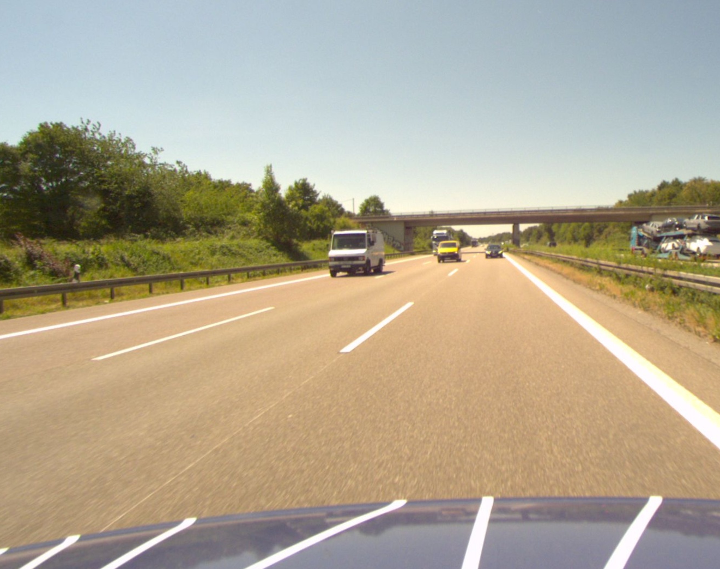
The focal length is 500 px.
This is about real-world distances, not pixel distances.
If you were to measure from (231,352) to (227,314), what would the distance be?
5.67 metres

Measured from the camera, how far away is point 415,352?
7.89m

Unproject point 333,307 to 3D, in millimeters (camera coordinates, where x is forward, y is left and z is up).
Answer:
(14733, 503, -609)

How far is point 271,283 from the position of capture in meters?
26.5

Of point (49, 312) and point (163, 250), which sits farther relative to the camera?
point (163, 250)

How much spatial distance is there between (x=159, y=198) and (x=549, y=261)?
3973 cm

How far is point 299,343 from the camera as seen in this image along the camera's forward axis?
9.47m

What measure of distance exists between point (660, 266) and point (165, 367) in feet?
36.9

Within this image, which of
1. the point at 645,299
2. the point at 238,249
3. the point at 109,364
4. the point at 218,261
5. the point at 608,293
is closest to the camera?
the point at 109,364

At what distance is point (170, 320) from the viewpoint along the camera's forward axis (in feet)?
46.9

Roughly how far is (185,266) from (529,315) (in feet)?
76.4

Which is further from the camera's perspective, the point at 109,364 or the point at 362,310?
the point at 362,310

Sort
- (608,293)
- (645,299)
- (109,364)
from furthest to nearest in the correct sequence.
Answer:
(608,293) > (645,299) > (109,364)

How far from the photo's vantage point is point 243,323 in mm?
12659

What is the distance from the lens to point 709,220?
32741mm

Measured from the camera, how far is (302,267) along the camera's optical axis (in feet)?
136

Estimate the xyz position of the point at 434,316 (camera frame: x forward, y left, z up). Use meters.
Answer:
(11.26, -1.78, -0.73)

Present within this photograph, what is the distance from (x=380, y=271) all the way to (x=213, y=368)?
23.7m

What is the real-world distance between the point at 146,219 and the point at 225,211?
645 cm

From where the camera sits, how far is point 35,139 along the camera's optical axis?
52.4m

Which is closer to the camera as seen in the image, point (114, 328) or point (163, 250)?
point (114, 328)

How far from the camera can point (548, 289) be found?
1551cm

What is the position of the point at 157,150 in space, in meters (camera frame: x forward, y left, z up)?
(51.63, 17.53, 12.60)
